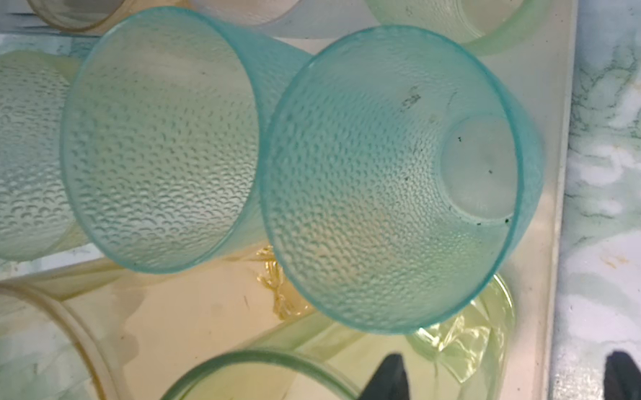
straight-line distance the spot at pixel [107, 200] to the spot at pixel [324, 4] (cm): 9.4
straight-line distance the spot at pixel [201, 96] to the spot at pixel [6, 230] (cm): 11.7
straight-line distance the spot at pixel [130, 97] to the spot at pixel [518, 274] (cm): 17.4
